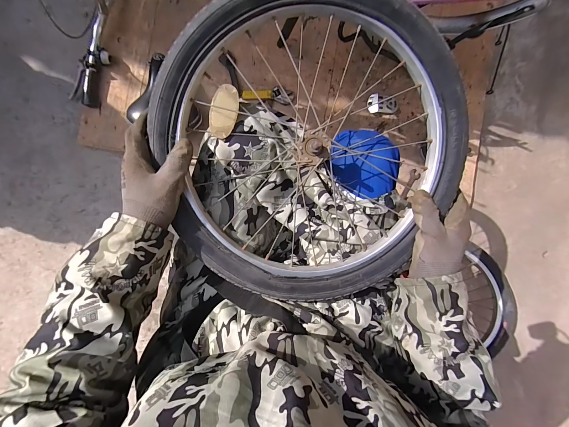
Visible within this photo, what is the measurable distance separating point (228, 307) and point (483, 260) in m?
0.825

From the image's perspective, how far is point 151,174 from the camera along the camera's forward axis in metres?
0.309

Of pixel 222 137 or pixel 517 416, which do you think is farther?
pixel 517 416

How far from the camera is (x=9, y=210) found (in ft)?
2.545

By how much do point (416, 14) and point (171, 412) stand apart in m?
0.469

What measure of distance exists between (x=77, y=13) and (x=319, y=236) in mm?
1089

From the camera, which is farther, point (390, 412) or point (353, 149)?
point (353, 149)

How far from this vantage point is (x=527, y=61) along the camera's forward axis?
874 mm

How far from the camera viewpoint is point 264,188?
37.7cm

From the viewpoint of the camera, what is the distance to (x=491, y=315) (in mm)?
784

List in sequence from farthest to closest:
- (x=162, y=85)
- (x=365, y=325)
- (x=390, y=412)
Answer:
(x=365, y=325)
(x=162, y=85)
(x=390, y=412)

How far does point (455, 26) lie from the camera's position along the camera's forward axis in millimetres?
717

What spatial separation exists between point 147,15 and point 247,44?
1.030 ft

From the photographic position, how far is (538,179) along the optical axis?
2.891 feet

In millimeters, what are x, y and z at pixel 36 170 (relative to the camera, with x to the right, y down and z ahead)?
(-754, -131, 773)

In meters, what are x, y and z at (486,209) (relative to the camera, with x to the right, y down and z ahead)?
(0.727, -0.015, 0.915)

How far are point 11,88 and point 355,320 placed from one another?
3.736 ft

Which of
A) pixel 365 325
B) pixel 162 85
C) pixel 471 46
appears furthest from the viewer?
pixel 471 46

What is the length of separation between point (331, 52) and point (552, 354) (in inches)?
53.62

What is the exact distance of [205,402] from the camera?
0.649ft

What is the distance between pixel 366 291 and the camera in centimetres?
39.7

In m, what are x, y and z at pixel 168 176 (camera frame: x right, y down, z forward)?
(-0.140, -0.045, 0.307)

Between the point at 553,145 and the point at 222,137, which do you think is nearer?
the point at 222,137
